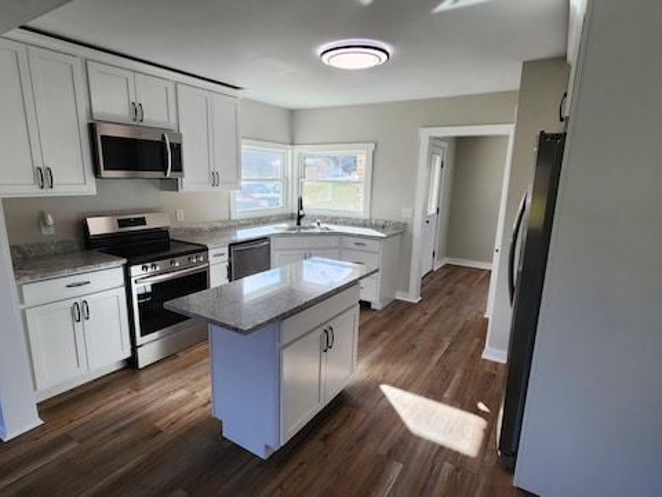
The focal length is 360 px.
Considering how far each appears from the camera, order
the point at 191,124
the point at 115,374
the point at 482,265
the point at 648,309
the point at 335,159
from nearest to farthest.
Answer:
the point at 648,309
the point at 115,374
the point at 191,124
the point at 335,159
the point at 482,265

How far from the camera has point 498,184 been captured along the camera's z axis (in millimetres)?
6083

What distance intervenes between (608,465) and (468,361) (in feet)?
5.11

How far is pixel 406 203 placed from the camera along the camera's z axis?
4434 mm

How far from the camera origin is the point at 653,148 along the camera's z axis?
54.5 inches

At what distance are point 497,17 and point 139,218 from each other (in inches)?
118

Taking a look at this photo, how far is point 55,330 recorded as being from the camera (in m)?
2.35

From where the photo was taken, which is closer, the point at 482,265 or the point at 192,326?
the point at 192,326

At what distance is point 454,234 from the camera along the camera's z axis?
21.7 ft

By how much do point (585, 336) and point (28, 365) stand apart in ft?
9.72

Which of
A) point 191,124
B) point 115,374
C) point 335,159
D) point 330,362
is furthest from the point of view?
point 335,159

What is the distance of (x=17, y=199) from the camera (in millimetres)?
2541

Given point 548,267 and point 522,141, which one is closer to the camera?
point 548,267

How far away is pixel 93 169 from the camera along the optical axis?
8.79 ft

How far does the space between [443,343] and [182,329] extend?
7.89 feet

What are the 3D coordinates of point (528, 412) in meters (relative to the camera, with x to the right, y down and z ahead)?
(0.93, 0.77, 1.76)

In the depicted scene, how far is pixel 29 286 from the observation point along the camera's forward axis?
86.0 inches

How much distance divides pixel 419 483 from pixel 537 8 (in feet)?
8.32

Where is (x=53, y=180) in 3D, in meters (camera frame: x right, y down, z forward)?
(-1.93, -0.47, 2.46)

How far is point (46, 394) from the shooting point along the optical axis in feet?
8.01

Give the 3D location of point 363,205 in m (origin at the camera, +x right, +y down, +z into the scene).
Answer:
(0.41, -0.56, 4.71)

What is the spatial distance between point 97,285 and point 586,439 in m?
2.97

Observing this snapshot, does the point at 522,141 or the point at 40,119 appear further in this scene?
the point at 522,141
